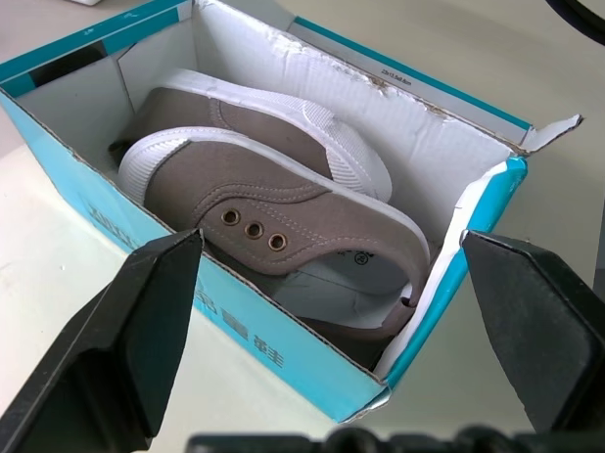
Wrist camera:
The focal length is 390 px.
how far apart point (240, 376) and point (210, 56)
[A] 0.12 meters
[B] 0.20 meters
[B] 0.20 meters
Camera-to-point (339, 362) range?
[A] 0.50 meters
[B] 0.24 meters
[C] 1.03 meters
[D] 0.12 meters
[D] 0.12 meters
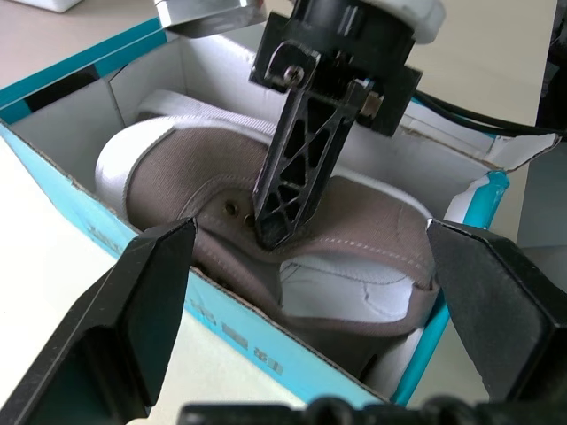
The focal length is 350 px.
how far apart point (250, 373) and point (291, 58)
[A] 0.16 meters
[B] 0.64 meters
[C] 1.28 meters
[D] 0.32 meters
[A] 0.16 meters
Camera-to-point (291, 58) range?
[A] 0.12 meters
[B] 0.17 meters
[A] 0.12 meters
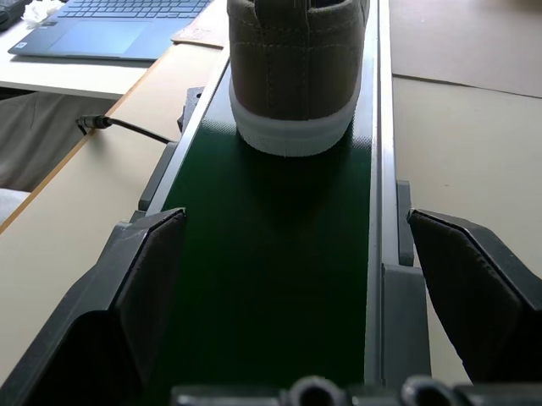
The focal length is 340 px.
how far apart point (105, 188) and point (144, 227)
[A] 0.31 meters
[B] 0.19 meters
[B] 0.19 meters
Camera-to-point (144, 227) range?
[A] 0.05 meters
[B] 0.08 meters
[B] 0.08 meters
